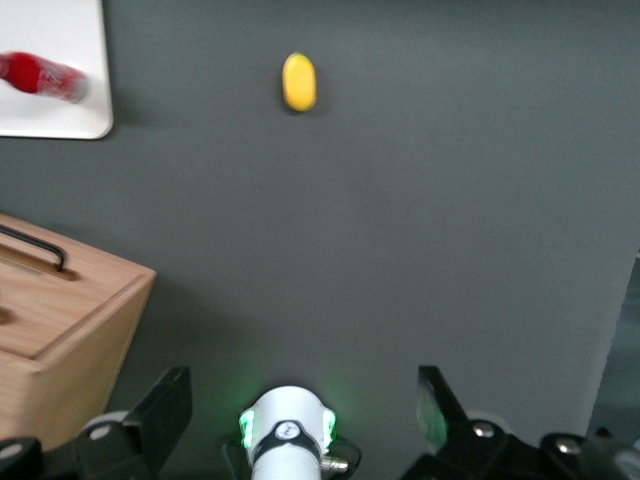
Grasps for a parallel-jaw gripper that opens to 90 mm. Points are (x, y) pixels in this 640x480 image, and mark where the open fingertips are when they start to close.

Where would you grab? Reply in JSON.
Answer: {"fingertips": [[278, 84], [320, 84]]}

